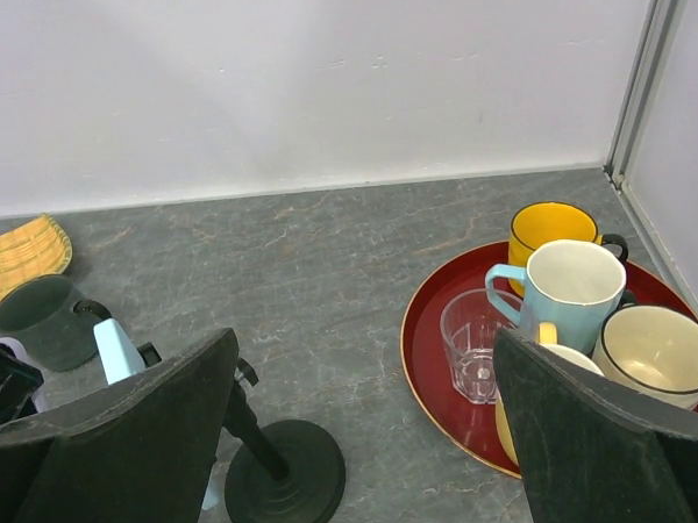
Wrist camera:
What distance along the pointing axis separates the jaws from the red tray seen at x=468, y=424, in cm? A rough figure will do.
9 cm.

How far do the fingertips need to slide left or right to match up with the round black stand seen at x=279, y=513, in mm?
Roughly 75 mm left.

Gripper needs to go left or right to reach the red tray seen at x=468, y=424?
Right for the red tray seen at x=468, y=424.

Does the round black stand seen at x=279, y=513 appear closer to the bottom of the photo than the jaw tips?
Yes.

